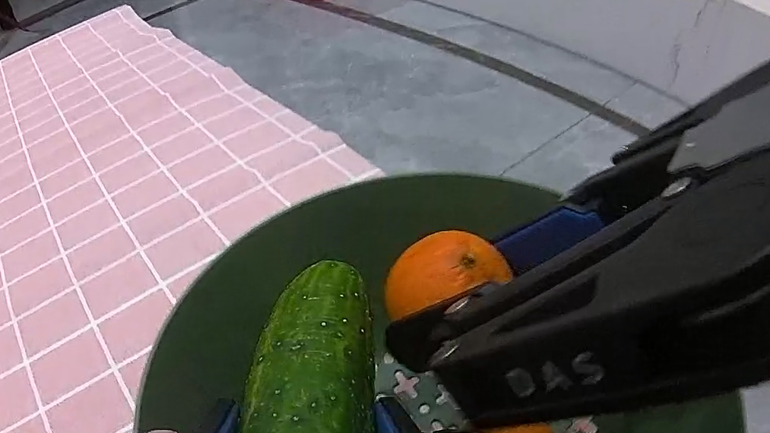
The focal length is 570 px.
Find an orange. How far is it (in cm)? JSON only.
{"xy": [446, 270], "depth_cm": 16.0}
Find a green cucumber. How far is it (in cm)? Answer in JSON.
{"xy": [313, 415], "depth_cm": 11.9}
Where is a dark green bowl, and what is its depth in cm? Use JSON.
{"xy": [195, 331], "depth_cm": 20.8}
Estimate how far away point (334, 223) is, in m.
0.236
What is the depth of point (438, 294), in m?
0.158
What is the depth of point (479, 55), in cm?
134.3
